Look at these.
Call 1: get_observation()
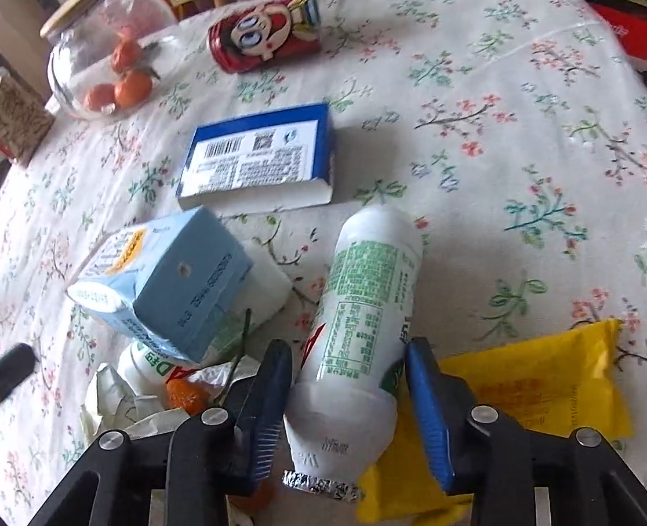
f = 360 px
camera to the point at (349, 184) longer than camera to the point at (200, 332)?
Yep.
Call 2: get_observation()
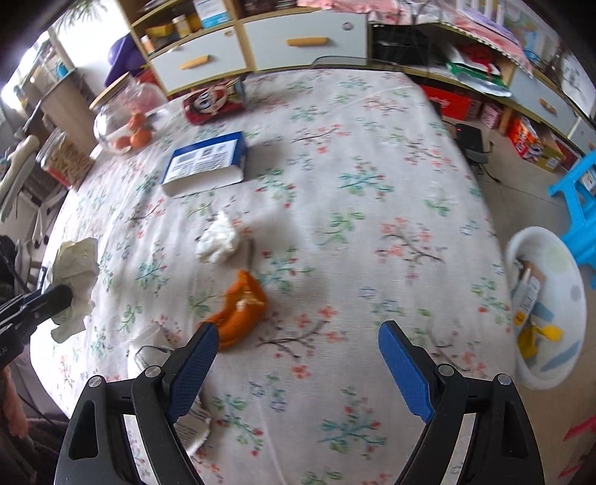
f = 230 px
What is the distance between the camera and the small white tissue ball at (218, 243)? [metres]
0.168
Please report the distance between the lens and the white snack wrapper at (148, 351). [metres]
0.146
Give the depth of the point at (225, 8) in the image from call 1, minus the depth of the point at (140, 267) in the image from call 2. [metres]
0.118
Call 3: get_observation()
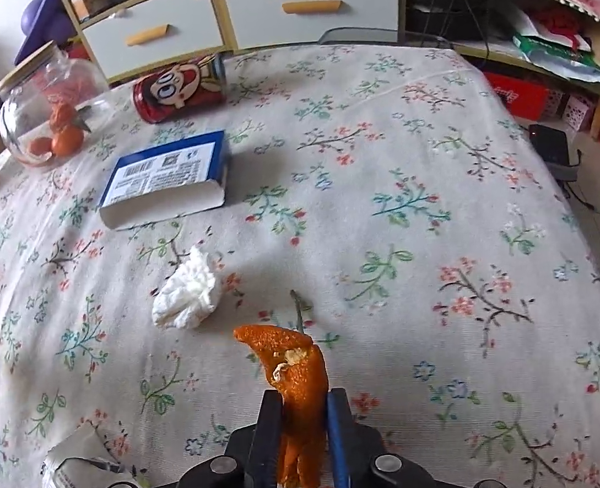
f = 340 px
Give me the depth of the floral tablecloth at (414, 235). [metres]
0.184
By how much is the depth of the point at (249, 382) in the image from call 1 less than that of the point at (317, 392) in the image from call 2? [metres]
0.039
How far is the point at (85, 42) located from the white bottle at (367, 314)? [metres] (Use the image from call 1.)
0.309
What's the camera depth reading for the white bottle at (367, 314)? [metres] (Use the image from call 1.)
0.117
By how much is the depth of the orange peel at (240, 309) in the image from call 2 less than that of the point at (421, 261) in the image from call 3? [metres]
0.028
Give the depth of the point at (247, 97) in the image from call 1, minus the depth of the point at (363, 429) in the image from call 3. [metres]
0.159
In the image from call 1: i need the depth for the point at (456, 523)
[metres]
0.118
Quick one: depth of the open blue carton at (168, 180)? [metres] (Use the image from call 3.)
0.203
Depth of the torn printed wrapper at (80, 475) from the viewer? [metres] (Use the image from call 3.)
0.109
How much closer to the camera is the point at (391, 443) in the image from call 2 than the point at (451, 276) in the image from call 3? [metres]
0.054
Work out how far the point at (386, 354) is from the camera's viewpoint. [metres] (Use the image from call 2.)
0.099
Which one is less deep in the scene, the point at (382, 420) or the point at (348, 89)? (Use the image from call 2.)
point at (382, 420)
